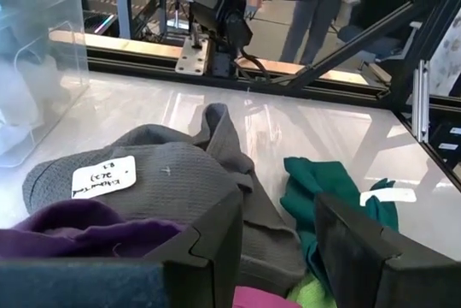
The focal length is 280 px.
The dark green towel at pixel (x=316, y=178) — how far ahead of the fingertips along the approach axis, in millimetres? That'd be 209 millimetres.
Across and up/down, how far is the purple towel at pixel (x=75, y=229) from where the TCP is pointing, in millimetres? Just 126 millimetres left and 48 millimetres down.
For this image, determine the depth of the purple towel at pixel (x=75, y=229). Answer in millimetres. Approximately 175 millimetres.
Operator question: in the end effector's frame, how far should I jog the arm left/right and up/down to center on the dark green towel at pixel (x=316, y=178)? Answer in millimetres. You'd move 61 millimetres right and 84 millimetres down.
